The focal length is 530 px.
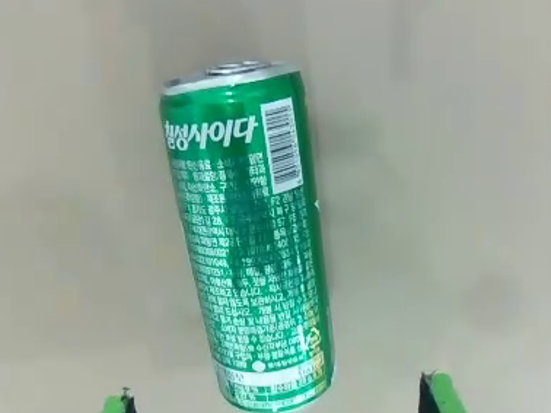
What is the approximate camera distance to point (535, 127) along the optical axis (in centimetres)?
21.3

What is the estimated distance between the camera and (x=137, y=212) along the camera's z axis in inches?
8.65

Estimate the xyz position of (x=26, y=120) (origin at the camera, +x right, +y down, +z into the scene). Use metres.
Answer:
(-0.106, -0.038, 0.205)

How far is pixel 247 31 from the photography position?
0.651ft

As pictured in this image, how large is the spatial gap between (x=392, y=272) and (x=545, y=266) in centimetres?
8.1

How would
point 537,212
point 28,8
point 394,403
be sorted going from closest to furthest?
point 28,8 < point 537,212 < point 394,403

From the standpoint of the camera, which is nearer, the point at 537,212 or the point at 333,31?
the point at 333,31

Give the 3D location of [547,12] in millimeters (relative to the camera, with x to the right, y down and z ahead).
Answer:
(118, -86, 197)

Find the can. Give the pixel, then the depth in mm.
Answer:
(247, 257), 174 mm

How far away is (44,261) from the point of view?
225 millimetres

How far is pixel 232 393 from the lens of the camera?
198mm

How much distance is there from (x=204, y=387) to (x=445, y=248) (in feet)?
0.44

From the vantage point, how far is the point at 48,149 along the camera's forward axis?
0.21m

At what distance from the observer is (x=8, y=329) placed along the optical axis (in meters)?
0.24

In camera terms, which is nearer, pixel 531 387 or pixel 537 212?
pixel 537 212

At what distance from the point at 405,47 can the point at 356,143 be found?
1.77 inches

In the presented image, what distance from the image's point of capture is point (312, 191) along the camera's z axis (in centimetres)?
18.3

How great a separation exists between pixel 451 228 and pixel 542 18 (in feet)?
0.34
